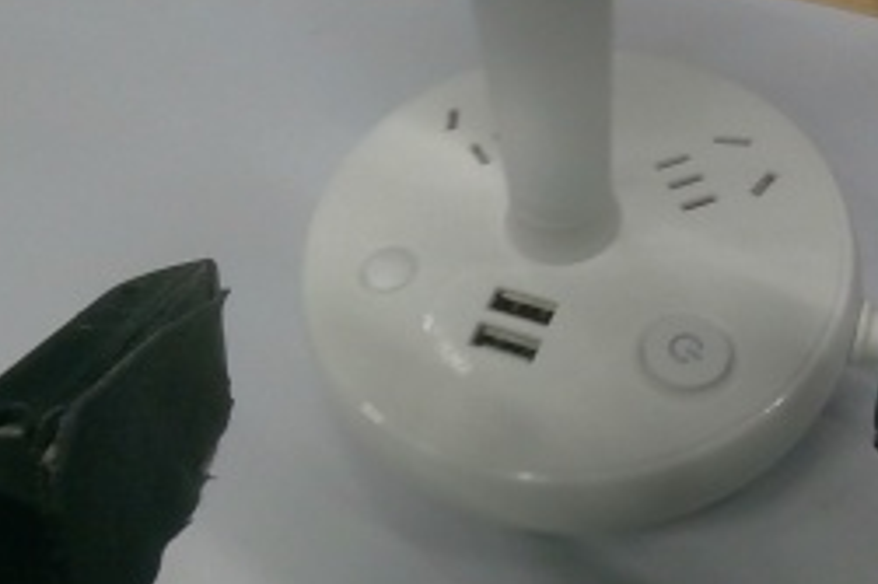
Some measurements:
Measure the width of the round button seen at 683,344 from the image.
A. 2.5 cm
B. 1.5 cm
B
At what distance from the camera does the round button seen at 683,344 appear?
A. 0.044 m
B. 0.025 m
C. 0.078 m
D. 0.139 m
D
